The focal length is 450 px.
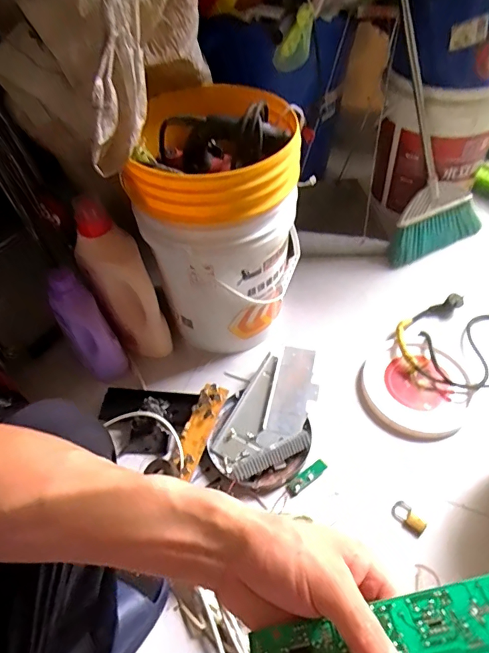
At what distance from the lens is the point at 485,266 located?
1178 mm

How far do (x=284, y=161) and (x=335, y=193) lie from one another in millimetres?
759

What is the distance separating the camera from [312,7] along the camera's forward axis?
0.831m

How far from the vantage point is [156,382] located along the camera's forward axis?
997 millimetres

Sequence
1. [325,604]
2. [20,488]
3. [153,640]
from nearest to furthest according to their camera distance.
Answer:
[325,604] < [20,488] < [153,640]

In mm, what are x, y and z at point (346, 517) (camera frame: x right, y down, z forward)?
(178, 332, 791)

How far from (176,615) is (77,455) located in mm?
519

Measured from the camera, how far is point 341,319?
103.6 cm

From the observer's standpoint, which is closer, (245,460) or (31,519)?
(31,519)

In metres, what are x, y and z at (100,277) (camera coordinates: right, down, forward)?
(-0.276, -0.094, 0.869)

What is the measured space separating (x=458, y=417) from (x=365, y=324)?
0.270 metres

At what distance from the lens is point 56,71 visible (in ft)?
2.002

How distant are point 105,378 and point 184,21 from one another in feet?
2.249

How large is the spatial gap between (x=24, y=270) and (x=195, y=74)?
49.4 cm

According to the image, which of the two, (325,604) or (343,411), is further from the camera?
(343,411)

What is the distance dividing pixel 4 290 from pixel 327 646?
86.0 cm

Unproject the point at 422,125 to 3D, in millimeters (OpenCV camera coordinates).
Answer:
(406, -458, 1033)

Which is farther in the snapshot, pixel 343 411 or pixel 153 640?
pixel 343 411

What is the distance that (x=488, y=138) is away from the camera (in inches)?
43.35

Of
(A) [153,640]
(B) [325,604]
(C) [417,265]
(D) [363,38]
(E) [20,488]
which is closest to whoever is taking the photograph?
(B) [325,604]

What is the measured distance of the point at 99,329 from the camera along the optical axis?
0.934 metres

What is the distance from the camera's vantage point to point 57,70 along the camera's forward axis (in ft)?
2.003

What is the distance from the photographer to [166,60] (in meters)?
0.722
